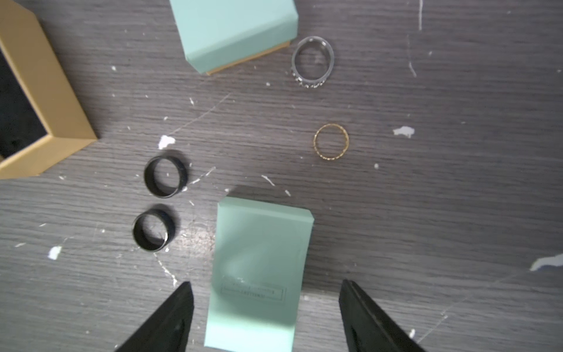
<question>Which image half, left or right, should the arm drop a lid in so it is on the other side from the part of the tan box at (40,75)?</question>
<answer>Right.</answer>
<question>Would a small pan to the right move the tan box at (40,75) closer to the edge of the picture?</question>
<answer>Yes.</answer>
